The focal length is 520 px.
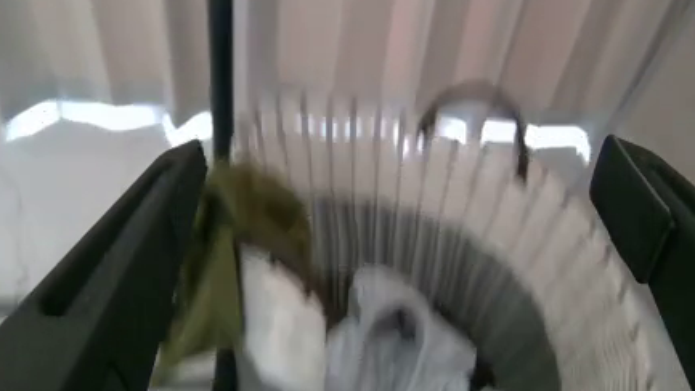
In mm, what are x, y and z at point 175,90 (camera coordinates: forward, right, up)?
(1251, -413, 254)

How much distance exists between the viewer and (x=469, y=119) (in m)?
1.39

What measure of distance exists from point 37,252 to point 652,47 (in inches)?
57.96

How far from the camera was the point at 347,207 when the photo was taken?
0.77 meters

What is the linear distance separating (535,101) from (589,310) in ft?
3.37

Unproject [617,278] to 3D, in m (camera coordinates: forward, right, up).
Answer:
(0.492, 0.257, -0.079)

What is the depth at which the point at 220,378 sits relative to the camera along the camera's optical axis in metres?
0.83

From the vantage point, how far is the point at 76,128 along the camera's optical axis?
1297 millimetres

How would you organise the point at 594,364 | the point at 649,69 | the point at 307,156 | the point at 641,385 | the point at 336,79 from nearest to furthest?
the point at 641,385
the point at 594,364
the point at 307,156
the point at 649,69
the point at 336,79

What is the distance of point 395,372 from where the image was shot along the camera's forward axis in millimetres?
385

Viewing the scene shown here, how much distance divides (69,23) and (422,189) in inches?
38.32

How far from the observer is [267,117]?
677 millimetres

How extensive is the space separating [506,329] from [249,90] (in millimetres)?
846

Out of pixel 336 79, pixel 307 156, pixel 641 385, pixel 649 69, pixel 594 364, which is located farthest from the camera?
pixel 336 79

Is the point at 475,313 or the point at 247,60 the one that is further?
the point at 247,60

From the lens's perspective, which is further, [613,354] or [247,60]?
[247,60]

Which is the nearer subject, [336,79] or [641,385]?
[641,385]

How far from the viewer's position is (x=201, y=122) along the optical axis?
51.92 inches

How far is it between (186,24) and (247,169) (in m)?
0.82

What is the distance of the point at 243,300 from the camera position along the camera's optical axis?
47.6 cm

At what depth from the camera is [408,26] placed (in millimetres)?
1245

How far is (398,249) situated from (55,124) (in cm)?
99.4

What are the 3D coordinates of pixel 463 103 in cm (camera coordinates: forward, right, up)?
(140.3, 31.4, 25.2)
